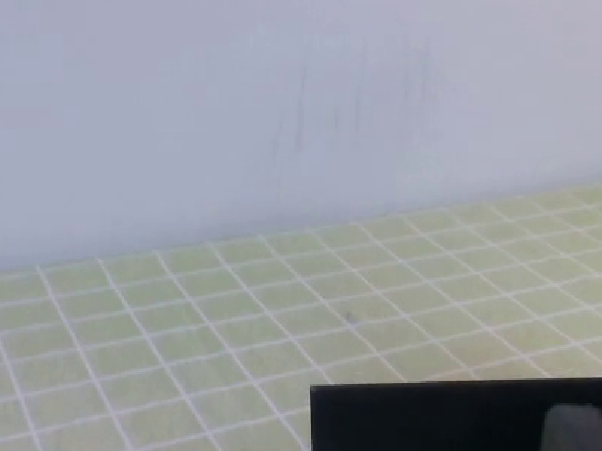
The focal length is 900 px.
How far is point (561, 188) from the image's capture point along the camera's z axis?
3.191 ft

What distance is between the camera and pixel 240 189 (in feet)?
2.648

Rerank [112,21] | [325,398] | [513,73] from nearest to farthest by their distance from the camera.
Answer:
[325,398], [112,21], [513,73]

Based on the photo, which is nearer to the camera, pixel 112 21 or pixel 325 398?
pixel 325 398

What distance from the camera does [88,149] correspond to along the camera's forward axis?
72.8 cm

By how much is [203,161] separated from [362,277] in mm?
170

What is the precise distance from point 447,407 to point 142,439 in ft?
0.687

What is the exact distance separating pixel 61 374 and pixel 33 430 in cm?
6.6

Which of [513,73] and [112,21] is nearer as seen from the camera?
[112,21]

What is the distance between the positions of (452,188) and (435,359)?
30.3cm

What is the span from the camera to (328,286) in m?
0.744

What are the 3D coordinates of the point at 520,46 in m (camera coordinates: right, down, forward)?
(0.206, -0.167, 0.869)

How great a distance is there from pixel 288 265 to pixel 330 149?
122mm

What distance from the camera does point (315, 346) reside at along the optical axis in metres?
0.655

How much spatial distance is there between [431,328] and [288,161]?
0.712 ft

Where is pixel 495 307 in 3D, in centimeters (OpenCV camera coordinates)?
(15.5, 6.6, 72.4)

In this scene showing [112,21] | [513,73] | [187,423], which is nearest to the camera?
[187,423]

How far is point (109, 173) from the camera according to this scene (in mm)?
745

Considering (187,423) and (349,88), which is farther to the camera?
(349,88)

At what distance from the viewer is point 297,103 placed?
0.792 meters

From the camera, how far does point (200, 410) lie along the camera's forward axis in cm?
57.2

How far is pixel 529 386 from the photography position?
16.66 inches

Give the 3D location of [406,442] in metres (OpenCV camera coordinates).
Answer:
(0.050, 0.103, 0.421)
